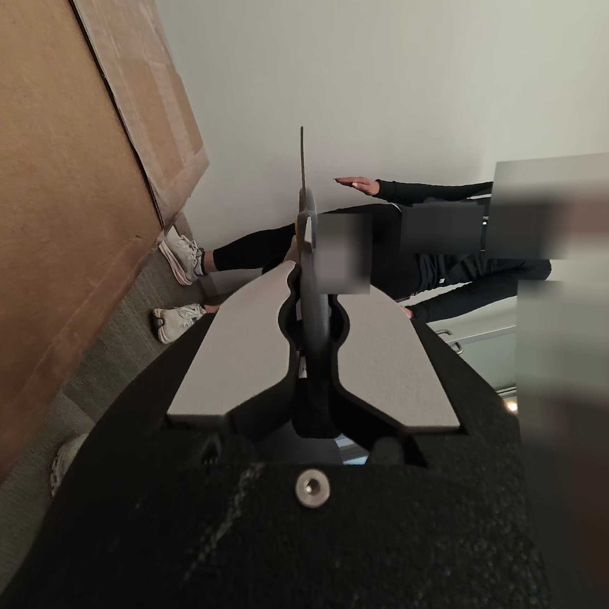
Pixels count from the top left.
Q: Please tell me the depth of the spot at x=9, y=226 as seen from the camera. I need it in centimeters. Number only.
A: 12.7
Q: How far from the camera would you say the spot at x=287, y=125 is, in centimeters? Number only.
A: 112.5
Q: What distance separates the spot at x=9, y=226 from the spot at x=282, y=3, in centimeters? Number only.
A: 126.3
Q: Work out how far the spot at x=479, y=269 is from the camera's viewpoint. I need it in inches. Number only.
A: 40.7
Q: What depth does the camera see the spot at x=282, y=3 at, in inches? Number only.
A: 36.3
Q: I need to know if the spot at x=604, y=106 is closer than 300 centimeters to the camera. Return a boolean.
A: true
